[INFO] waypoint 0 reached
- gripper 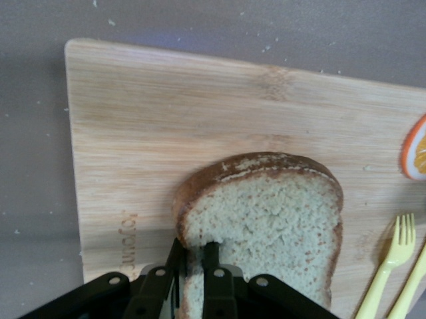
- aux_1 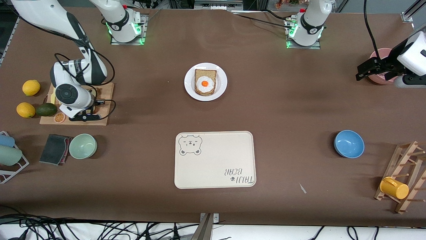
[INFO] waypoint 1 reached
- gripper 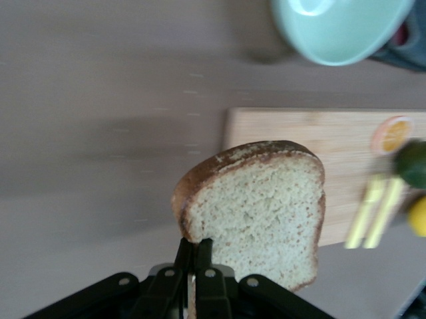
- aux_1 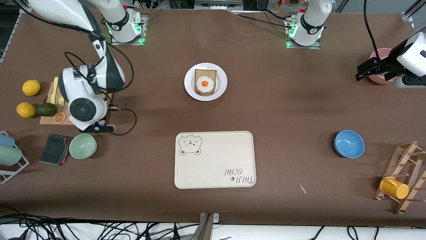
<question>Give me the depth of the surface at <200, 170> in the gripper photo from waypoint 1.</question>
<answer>0.146 metres</answer>
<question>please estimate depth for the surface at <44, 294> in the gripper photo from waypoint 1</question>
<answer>0.325 metres</answer>
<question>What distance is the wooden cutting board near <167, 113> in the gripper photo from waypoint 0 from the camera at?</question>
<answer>0.128 metres</answer>
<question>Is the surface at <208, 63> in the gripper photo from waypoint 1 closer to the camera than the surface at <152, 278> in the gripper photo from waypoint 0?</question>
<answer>no</answer>
